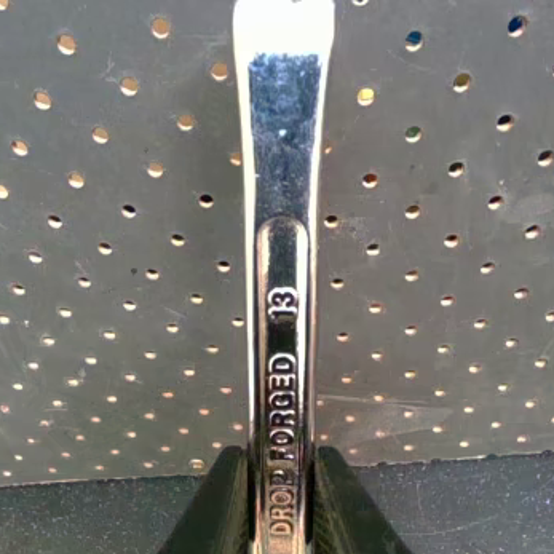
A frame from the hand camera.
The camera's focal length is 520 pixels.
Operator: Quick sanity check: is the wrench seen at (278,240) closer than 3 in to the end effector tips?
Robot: Yes
